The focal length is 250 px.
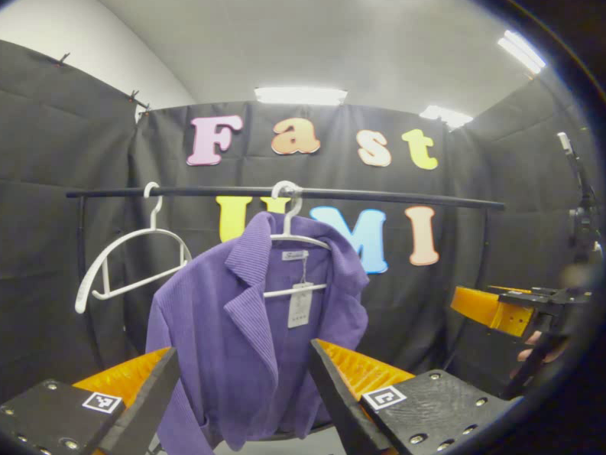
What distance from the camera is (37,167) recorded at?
480 mm

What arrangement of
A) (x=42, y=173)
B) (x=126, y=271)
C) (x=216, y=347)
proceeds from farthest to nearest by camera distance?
(x=126, y=271)
(x=42, y=173)
(x=216, y=347)

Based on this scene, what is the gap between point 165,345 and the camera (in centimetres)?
24.3

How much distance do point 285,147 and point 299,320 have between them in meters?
1.04

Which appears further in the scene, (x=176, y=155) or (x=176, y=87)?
(x=176, y=87)

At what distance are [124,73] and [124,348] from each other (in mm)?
2203

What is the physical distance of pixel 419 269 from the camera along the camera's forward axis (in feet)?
3.76

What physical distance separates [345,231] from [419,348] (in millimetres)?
905

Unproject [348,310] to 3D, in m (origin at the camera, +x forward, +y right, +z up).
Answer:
(0.434, 0.093, -0.173)

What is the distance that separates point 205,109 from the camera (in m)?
1.20

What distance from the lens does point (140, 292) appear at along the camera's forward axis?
0.95 m

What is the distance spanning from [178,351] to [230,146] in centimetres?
116.6

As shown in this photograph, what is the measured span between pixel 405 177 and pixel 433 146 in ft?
1.48

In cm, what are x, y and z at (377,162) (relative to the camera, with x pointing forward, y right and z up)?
(130.9, 44.1, 40.5)

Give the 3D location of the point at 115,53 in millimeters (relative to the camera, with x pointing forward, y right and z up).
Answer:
(975, -1279, 1571)

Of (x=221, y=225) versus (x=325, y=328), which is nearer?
(x=325, y=328)

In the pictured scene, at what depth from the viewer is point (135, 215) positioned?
3.265 ft

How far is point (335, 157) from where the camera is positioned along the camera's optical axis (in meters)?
1.27

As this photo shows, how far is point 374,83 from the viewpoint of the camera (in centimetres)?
255.9

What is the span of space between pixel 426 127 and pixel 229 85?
2504 millimetres

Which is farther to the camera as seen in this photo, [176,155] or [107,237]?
[176,155]

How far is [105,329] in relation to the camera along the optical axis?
752mm

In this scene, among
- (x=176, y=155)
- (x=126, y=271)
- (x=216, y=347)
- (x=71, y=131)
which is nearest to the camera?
(x=216, y=347)
